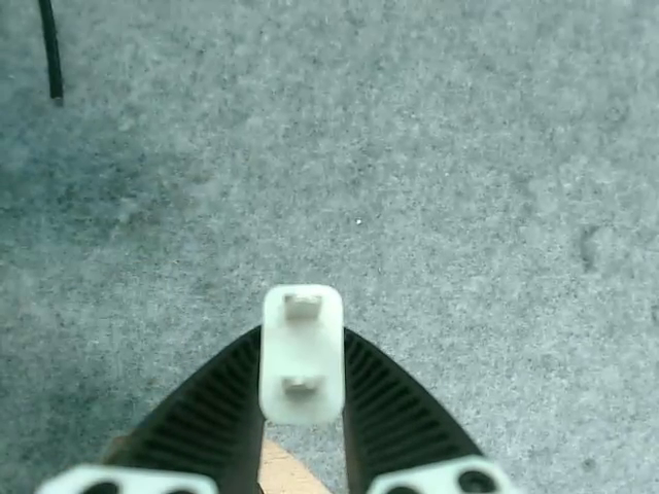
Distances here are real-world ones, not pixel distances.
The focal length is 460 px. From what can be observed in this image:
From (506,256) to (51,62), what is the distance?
21.2cm

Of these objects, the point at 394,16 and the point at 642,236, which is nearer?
the point at 394,16

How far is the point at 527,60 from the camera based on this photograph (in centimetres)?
21.9

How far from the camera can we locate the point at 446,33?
210mm

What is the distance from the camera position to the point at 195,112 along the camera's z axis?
19.4 centimetres

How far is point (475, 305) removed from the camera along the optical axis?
222mm

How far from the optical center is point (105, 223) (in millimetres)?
191

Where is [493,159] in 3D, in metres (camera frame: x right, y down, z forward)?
(0.072, -0.042, 0.219)

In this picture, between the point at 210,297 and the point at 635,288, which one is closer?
the point at 210,297

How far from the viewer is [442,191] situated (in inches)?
8.48

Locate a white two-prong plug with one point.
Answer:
(301, 314)

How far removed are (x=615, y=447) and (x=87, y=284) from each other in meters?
0.266

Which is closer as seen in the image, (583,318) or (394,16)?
(394,16)

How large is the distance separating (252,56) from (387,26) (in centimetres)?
6.1

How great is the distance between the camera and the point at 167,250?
19.6cm

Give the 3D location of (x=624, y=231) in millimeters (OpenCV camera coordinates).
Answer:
(143, -8, 235)

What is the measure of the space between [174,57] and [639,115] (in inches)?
8.71

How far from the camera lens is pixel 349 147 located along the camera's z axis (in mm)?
206
